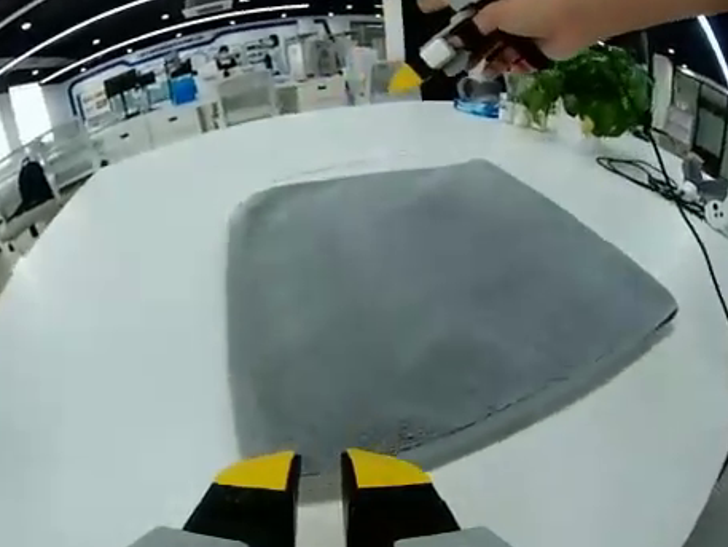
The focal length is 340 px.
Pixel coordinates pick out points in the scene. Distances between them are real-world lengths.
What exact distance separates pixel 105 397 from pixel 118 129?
298.2 centimetres

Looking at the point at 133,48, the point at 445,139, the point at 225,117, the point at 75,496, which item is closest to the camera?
the point at 75,496

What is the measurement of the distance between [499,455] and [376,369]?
0.09 meters

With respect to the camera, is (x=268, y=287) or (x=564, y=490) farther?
(x=268, y=287)

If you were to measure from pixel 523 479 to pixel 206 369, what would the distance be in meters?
0.20

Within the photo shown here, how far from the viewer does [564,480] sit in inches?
5.10

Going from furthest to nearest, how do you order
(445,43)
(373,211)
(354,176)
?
1. (354,176)
2. (373,211)
3. (445,43)

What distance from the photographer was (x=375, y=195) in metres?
0.40

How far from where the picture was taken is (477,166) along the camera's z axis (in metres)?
0.50

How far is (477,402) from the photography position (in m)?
0.17

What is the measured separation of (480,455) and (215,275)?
0.25 m

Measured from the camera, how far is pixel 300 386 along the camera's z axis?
0.612 ft

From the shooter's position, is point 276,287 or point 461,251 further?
point 461,251

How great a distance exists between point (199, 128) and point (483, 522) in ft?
9.66

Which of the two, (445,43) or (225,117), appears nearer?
(445,43)

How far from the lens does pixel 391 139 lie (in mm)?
634

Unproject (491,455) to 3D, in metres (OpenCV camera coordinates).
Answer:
(0.068, 0.091, 0.148)

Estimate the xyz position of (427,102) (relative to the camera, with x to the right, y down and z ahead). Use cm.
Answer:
(24.3, -62.9, 112.5)

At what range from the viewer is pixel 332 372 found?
19.5 cm

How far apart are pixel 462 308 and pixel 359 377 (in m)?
0.10

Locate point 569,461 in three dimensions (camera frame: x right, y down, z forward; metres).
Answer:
(0.115, 0.098, 0.138)

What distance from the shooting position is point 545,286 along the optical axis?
0.850 feet

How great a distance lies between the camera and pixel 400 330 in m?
0.22
